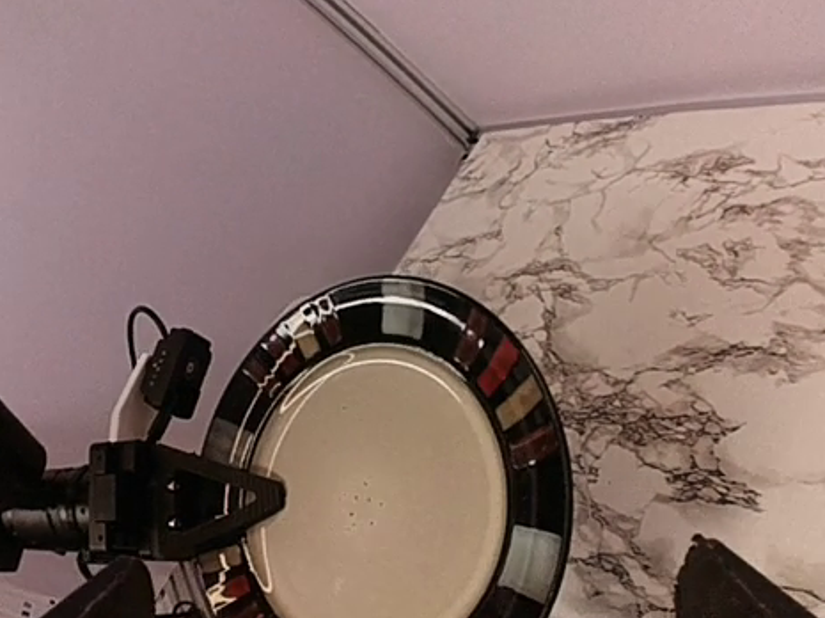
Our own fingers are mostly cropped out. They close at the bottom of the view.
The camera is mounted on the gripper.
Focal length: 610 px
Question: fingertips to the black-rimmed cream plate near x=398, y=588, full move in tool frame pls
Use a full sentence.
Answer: In gripper coordinates, the offset from the fingertips to the black-rimmed cream plate near x=398, y=588 is 0.4 centimeters left, 14.7 centimeters down and 10.9 centimeters forward.

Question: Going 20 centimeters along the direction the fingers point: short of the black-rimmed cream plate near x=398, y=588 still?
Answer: No.

